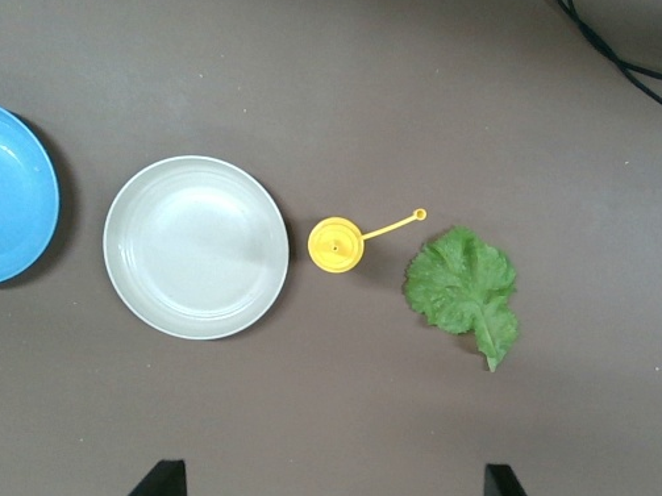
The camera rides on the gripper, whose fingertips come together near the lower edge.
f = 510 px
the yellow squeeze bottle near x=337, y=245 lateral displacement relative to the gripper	0.016 m left
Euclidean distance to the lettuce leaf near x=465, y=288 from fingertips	0.434 m
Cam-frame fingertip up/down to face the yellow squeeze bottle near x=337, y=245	up
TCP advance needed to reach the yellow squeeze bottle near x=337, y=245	0.272 m
